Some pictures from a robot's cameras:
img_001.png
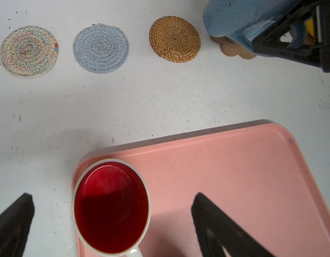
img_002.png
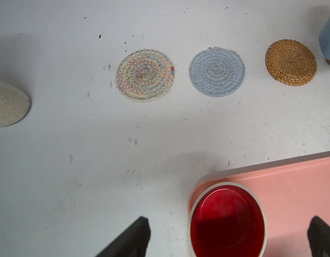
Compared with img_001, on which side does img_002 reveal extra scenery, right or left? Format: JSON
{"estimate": "left"}
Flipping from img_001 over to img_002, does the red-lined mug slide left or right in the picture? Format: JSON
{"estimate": "right"}
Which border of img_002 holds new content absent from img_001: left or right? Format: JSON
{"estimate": "left"}
